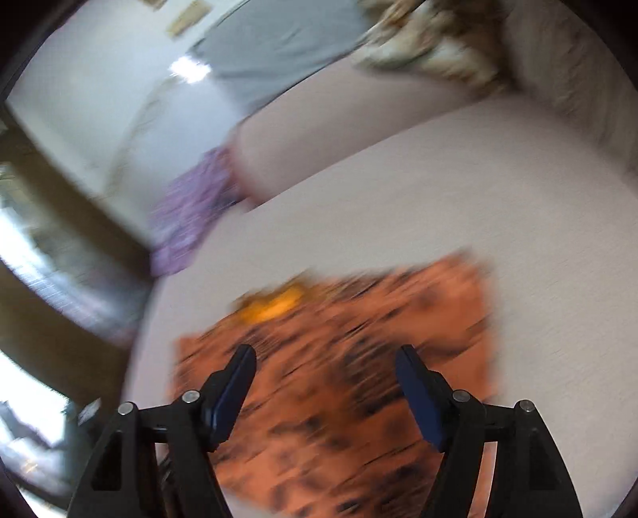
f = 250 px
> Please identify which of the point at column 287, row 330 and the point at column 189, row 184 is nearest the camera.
Should be the point at column 287, row 330.
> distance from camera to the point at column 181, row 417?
It's about 61 mm away.
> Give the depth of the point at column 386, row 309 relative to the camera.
Approximately 237 mm.
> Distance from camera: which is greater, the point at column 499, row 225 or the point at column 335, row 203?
The point at column 335, row 203, by depth.
